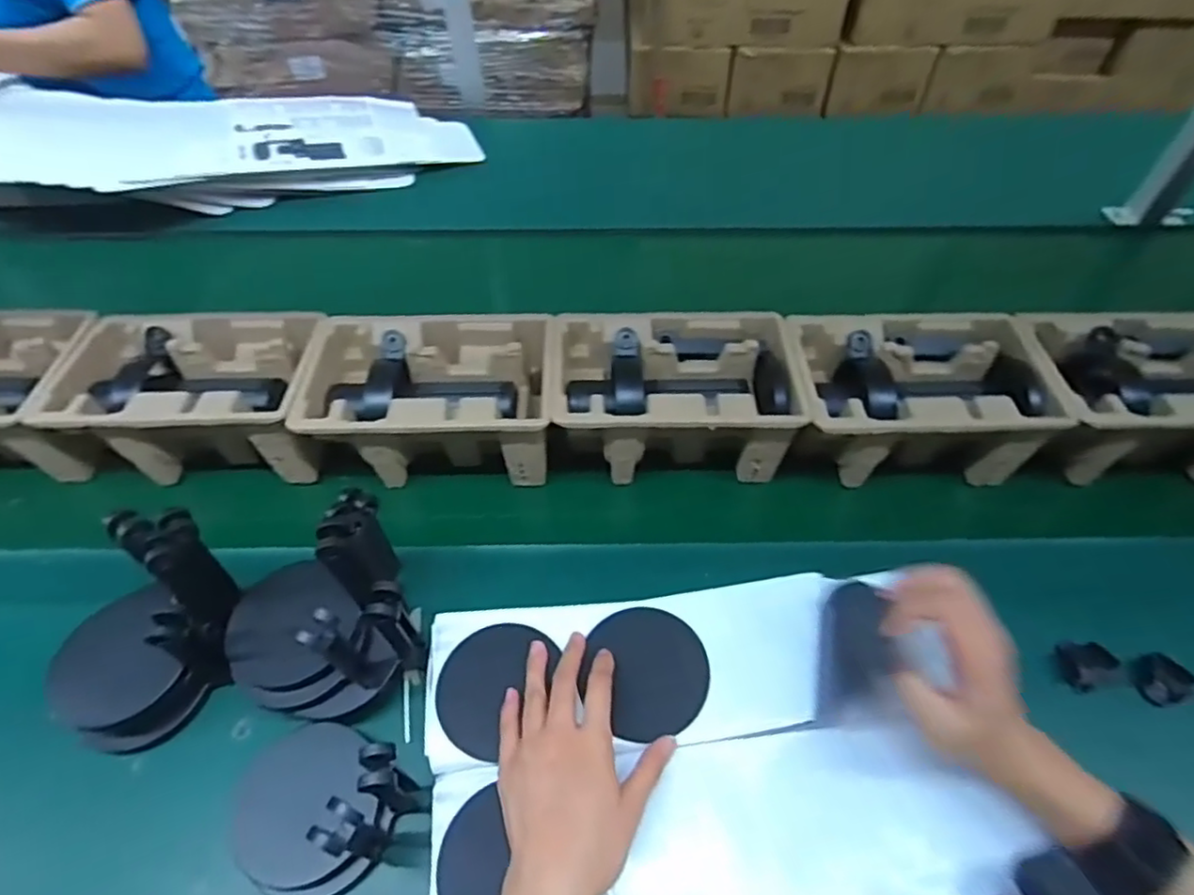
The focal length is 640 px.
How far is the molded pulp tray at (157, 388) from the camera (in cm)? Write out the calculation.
Endpoints: (26, 415), (287, 411)
True size ≈ 25.6 cm
Size in the image = √((287 − 26)² + (415 − 411)²) = 261 px
Depth = focal length × true size / size in the image = 640 × 25.6 / 261 = 62.8 cm
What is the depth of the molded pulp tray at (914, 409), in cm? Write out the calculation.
Endpoints: (806, 427), (1076, 424)
True size ≈ 26.2 cm
Size in the image = √((1076 − 806)² + (427 − 424)²) = 270 px
Depth = focal length × true size / size in the image = 640 × 26.2 / 270 = 62.1 cm
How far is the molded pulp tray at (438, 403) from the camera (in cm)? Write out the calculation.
Endpoints: (285, 421), (549, 419)
True size ≈ 25.6 cm
Size in the image = √((549 − 285)² + (421 − 419)²) = 264 px
Depth = focal length × true size / size in the image = 640 × 25.6 / 264 = 62.1 cm
